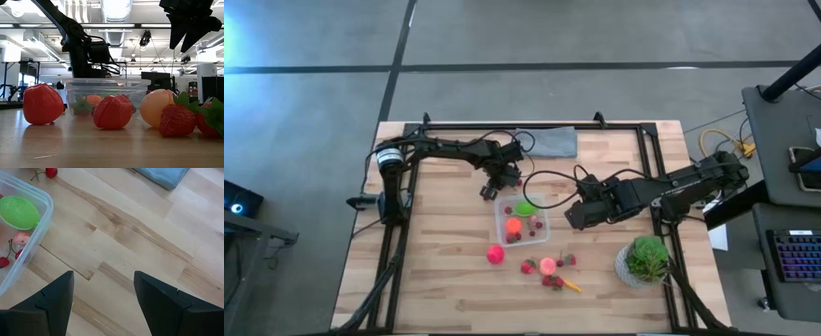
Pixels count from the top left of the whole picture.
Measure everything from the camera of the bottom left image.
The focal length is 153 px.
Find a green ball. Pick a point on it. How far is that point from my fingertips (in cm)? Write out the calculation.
Where the fingertips would meet: at (108, 277), depth ~ 10.9 cm
Green ball: at (19, 212), depth ~ 23.4 cm
Ahead = object depth - fingertip depth = 23.4 - 10.9 = 12.5 cm
Right of the fingertips ~ -12.6 cm
Down from the fingertips ~ -7.9 cm
Straight-line distance = sqrt(ahead**2 + right**2 + down**2) = sqrt(12.5**2 + (-12.6)**2 + (-7.9)**2) = 19.4 cm
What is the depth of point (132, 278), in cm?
26.8
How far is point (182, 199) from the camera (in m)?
0.302
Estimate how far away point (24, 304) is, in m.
0.061
